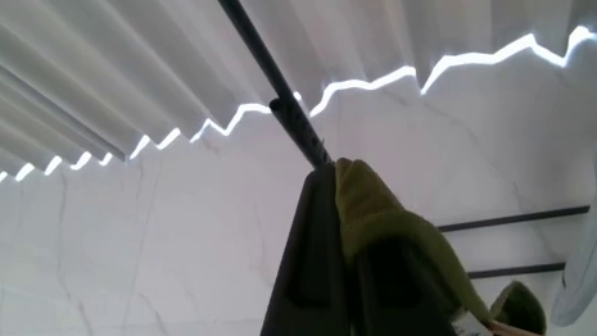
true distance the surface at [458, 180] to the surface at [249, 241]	0.69 metres
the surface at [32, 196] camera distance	1.90 metres
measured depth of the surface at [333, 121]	1.52 metres
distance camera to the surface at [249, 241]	1.40 metres
